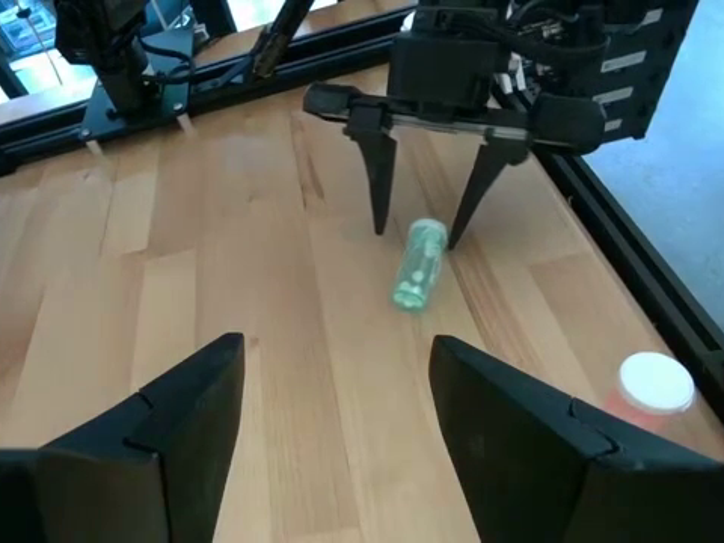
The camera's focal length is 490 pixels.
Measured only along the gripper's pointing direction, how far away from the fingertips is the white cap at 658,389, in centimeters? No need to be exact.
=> 8
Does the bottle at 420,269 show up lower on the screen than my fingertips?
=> no
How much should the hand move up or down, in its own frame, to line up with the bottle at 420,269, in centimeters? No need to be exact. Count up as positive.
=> -5
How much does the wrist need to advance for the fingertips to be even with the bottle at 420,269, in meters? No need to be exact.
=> 0.21
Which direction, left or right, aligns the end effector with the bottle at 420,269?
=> right
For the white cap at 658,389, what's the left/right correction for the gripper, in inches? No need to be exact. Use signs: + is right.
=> 6
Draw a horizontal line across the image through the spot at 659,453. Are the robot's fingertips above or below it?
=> above
